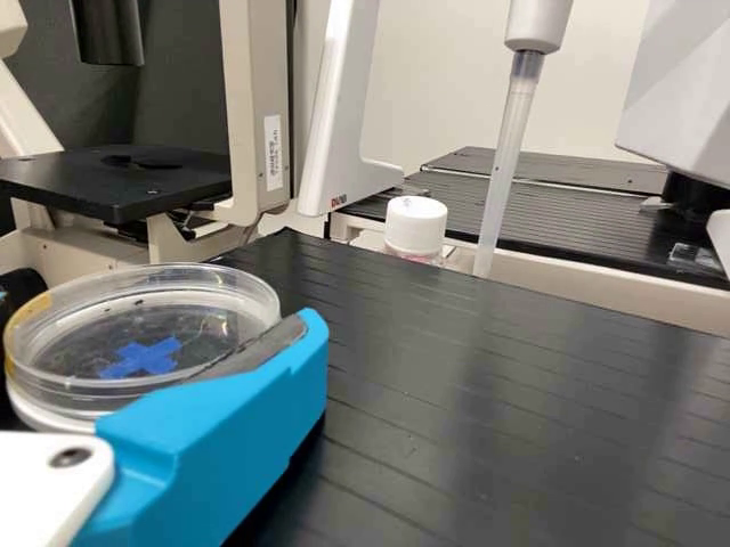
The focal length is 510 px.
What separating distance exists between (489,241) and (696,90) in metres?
0.23

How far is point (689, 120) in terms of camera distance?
1.342ft

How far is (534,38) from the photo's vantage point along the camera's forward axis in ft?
0.97

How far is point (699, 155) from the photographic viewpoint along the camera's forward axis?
0.39 meters

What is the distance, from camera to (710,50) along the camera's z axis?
393 mm

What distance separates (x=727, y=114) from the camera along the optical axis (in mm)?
359

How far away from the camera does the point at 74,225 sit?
0.48 meters

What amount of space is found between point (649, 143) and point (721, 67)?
4.39 inches

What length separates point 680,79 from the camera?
43.7 cm

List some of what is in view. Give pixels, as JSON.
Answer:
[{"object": "white-capped bottle", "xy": [415, 223]}]

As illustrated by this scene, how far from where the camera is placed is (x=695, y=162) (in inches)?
15.44

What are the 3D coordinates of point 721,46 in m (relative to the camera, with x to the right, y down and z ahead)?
(0.262, -0.166, 0.375)

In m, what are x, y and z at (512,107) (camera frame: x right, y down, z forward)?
(0.091, -0.102, 0.319)
